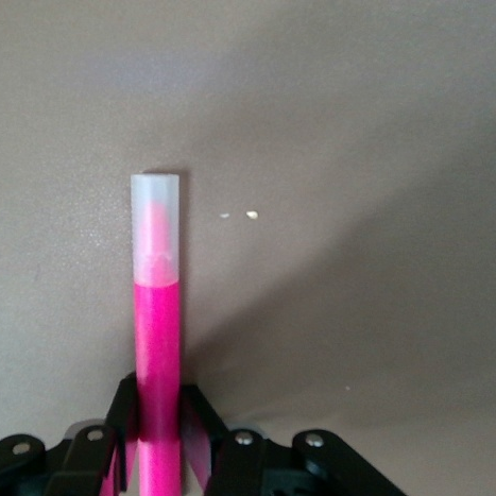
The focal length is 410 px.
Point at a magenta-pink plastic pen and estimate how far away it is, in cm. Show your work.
Position in the image: (156, 351)
Endpoints: (135, 342), (181, 341)
Size in pixels = √((181 − 135)² + (342 − 341)²) = 46 px
Physical size ≈ 1.6 cm
Depth = focal length × physical size / size in pixels = 410 × 1.6 / 46 = 14.3 cm
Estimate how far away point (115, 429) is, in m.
0.12
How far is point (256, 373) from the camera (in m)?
0.15
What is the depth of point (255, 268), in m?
0.14
